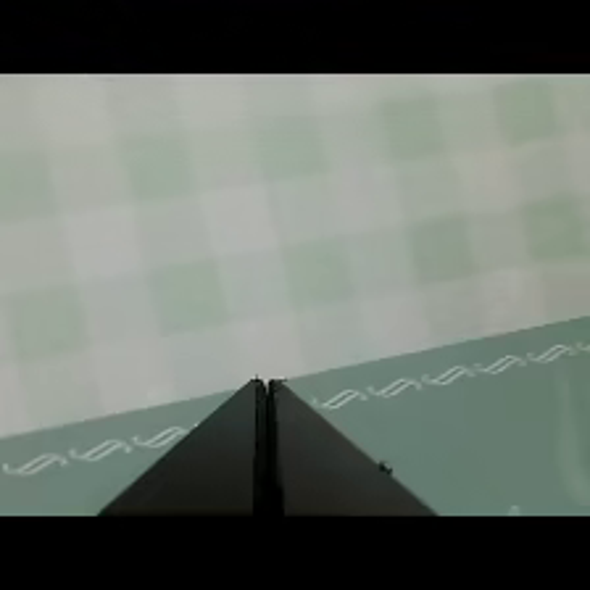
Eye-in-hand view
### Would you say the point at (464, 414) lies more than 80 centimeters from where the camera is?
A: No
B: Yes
A

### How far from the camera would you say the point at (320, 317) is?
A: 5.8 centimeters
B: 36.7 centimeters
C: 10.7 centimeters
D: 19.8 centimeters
B

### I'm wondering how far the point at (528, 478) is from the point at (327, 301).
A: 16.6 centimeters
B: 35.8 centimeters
A

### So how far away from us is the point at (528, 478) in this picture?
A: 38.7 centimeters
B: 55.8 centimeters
A

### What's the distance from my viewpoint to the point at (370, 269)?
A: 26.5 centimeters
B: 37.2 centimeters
B

